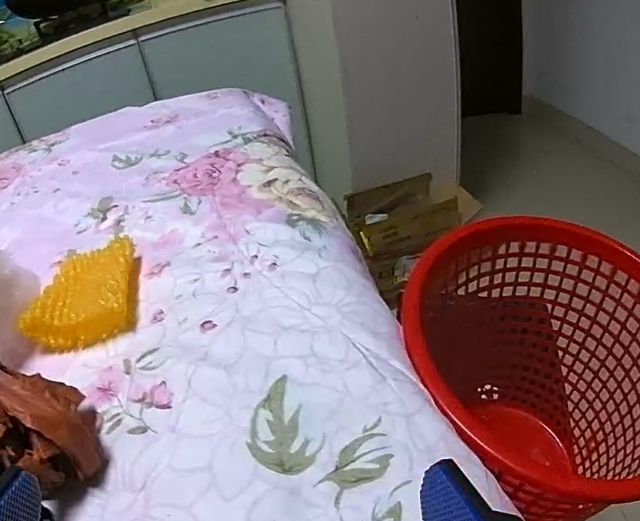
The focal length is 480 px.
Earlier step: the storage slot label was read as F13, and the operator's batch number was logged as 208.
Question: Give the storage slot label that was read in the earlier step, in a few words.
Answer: Slot label F13

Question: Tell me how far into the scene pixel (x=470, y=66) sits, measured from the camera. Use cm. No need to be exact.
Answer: In camera coordinates, pixel (x=470, y=66) has a depth of 206 cm.

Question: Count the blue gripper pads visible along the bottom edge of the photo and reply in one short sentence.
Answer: There are two blue gripper pads.

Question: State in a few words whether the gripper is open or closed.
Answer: The gripper is open.

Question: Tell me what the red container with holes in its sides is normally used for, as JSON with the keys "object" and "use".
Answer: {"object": "red plastic basket", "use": "holding laundry or other household items"}

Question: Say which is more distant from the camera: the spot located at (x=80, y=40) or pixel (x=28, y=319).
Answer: Of the two, the spot located at (x=80, y=40) and pixel (x=28, y=319), the farther is the spot located at (x=80, y=40).

